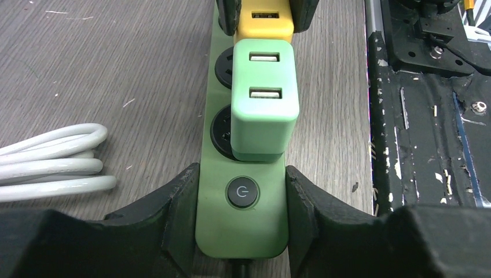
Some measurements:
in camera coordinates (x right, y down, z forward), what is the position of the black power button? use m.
(-0.001, 0.023, 0.124)
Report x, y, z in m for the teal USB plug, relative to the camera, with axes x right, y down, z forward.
(0.007, -0.013, 0.093)
